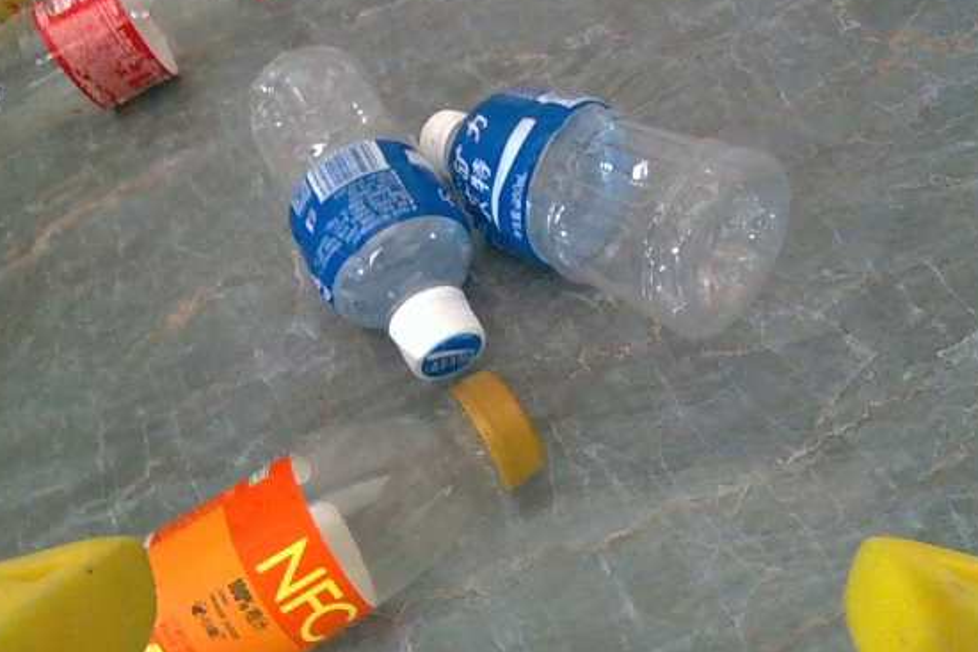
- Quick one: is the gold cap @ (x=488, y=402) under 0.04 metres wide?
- Yes.
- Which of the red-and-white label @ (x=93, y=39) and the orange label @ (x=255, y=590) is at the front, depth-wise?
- The orange label.
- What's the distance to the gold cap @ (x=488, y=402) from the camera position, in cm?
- 23.4 centimetres.
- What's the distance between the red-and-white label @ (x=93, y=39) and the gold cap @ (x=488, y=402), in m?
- 0.308 metres.
